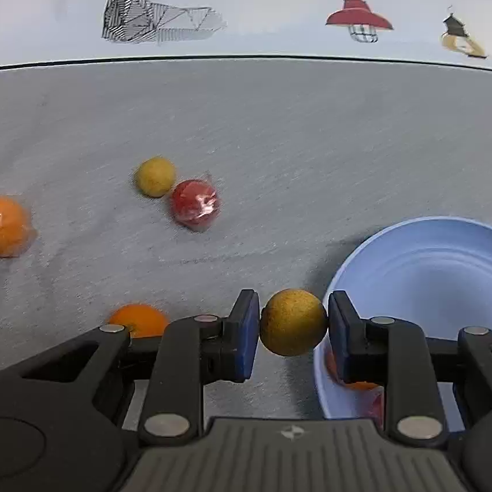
<question>Which direction should the small yellow-brown fruit located at (293, 322) be pushed, away from the camera or toward the camera, so it ends up the same distance from the lens as the yellow fruit located at (156, 176)?</question>
<answer>Away from the camera</answer>
<question>Want the yellow fruit located at (156, 176) farther from the image centre? Push it from which side, left or right?</question>
<answer>Right</answer>
<question>From the viewpoint of someone facing the lens, which side is the small yellow-brown fruit located at (293, 322) on when compared to the yellow fruit located at (156, 176), right or left?</question>
<answer>Left</answer>
<question>If this photo were mirrored by mistake, on which side of the red fruit located at (195, 204) would the small yellow-brown fruit located at (293, 322) appear, left or right?</question>
<answer>Left</answer>
